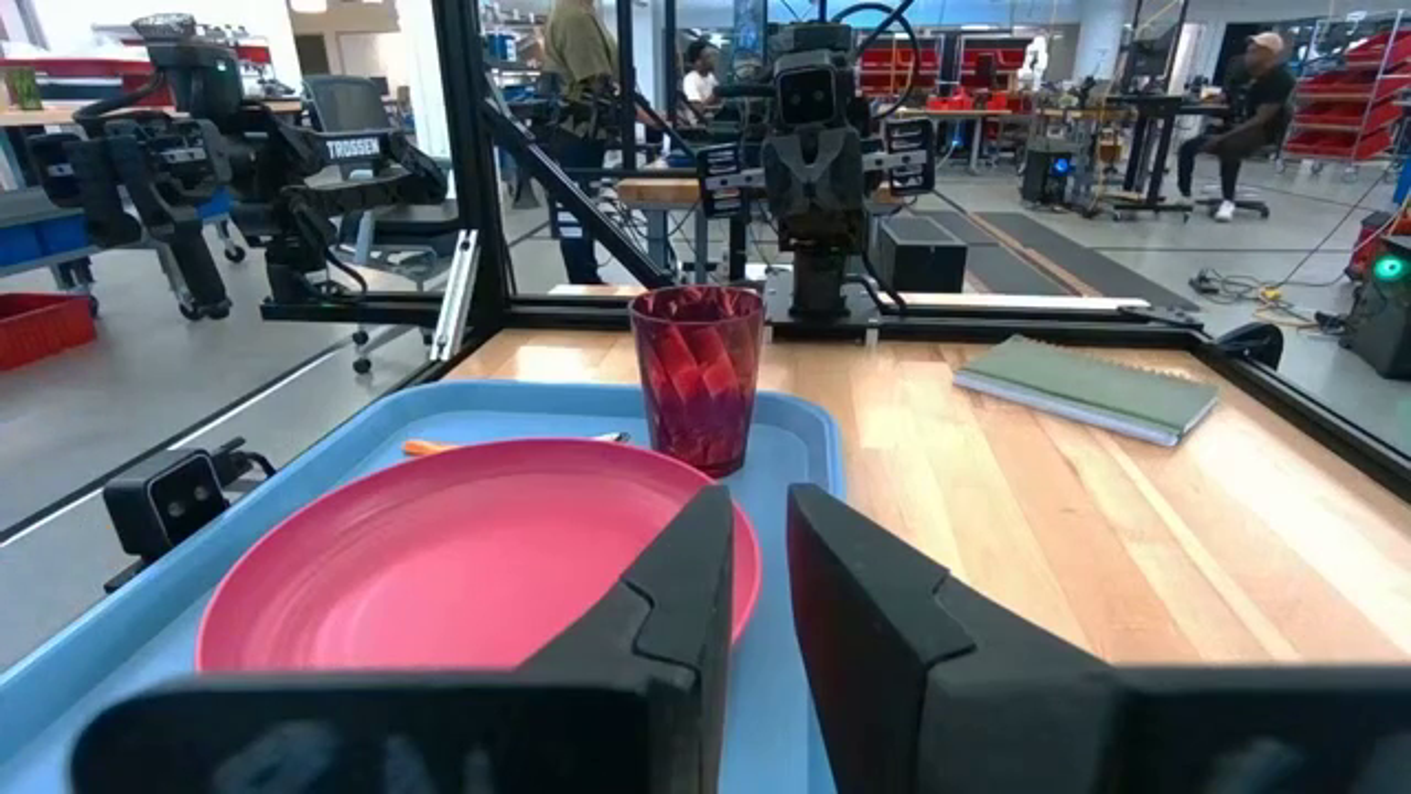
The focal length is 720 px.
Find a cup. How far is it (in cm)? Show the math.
Position in the image: (693, 378)
Edge pixels: (642, 382), (755, 382)
Size in the image = 755 - 642 = 113 px
Actual size ≈ 7.4 cm
Distance = focal length · actual size / size in the image = 720 · 7.4 / 113 = 47.2 cm
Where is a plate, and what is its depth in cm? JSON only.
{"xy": [448, 561], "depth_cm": 39.0}
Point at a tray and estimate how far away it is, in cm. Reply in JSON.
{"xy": [124, 647], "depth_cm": 32.9}
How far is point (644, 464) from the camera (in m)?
0.441
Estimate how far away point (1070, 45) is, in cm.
486.6
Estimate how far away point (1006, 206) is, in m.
5.331
